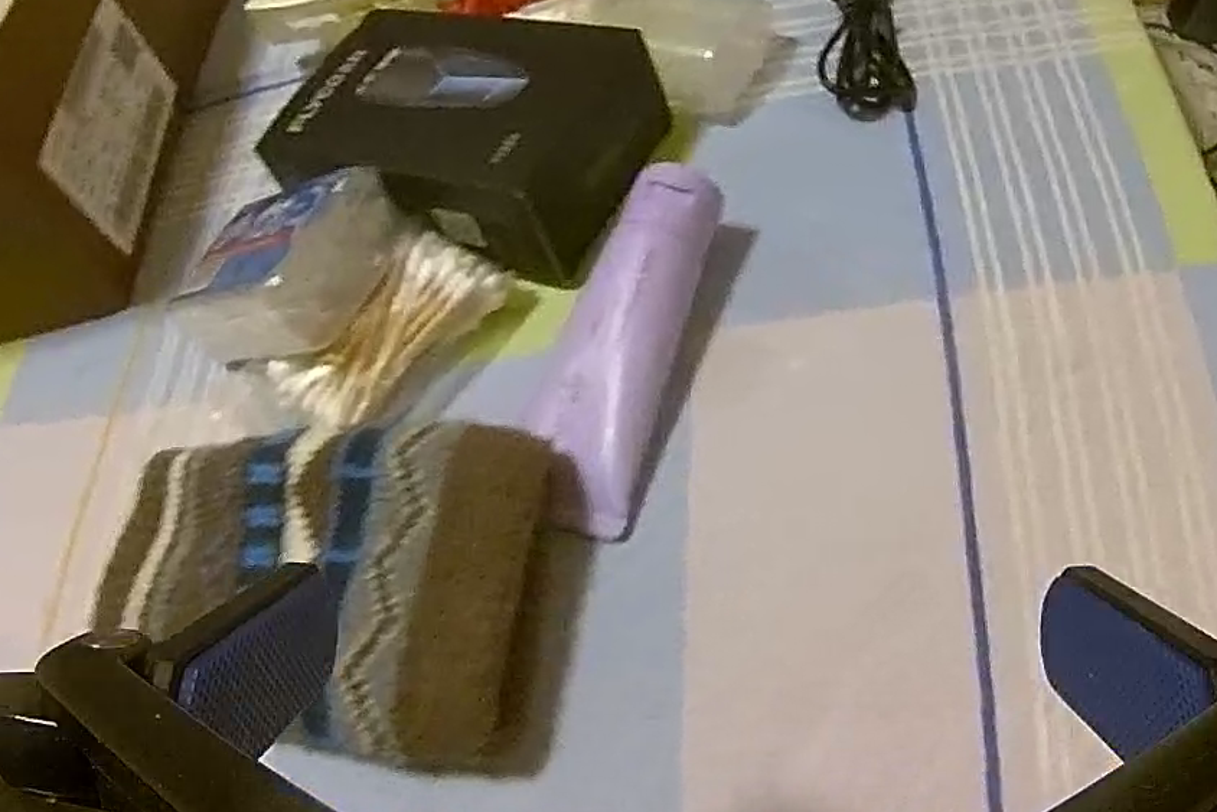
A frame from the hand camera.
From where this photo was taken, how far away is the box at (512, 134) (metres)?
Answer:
The depth is 0.336m.
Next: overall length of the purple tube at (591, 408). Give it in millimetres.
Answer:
around 111mm
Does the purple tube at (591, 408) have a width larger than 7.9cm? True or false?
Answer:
false
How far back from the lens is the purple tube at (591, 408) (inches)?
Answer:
It's about 11.8in away.
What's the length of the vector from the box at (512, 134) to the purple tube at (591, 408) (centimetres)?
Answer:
It comes to 9.5cm.
